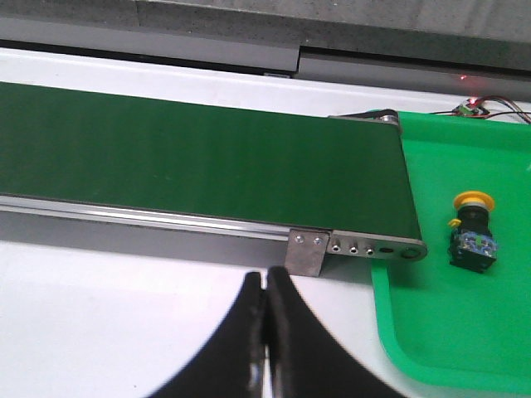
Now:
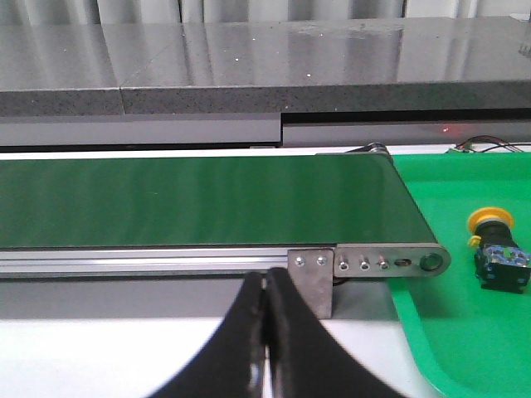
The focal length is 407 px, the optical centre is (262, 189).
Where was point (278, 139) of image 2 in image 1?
[293, 69]
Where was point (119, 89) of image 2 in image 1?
[134, 0]
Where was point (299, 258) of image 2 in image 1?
[299, 236]
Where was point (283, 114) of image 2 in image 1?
[302, 47]
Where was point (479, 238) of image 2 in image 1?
[459, 221]
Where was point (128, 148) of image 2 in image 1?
[140, 58]
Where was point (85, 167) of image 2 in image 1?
[105, 105]
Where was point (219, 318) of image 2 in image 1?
[224, 266]
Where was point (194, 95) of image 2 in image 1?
[213, 16]
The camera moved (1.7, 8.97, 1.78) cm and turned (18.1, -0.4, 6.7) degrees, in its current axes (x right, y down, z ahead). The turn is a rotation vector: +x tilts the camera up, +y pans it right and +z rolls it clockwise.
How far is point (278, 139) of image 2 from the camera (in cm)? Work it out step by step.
In image 1: (293, 69)
Lens distortion: small
With the camera's turn undone = (293, 69) rotated by (-18.1, 0.4, -6.7) degrees = (288, 198)
Parallax in y = 198 - 139 = 59 px
Pixels from centre = 198 - 189 = 9 px
Depth = (focal length × move down - pixels from centre × move ahead) / parallax = (407 × 8.97 - 9 × 1.78) / 59 = (3650.79 - 16.02) / 59 = 3634.77 / 59 = 61.6 cm
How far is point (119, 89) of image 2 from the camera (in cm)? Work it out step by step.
In image 1: (134, 0)
Lens distortion: small
With the camera's turn undone = (134, 0) rotated by (-18.1, 0.4, -6.7) degrees = (135, 155)
Parallax in y = 155 - 89 = 66 px
Pixels from centre = 155 - 189 = -34 px
Depth = (focal length × move down - pixels from centre × move ahead) / parallax = (407 × 8.97 - (-34) × 1.78) / 66 = (3650.79 - (-60.52)) / 66 = 3711.31 / 66 = 56.2 cm
